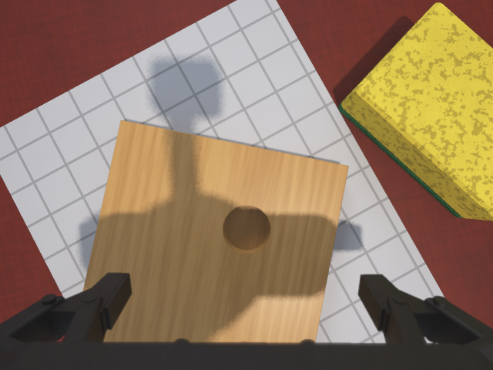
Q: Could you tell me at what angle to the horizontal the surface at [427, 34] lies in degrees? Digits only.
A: 0
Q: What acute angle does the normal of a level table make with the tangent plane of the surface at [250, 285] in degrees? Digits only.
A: 90
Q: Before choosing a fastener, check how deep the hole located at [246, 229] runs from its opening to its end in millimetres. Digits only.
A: 12
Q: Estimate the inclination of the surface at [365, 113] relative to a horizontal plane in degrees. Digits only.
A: 90
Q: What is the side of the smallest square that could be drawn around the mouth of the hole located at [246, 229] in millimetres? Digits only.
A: 29
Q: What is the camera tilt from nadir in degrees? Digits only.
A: 2
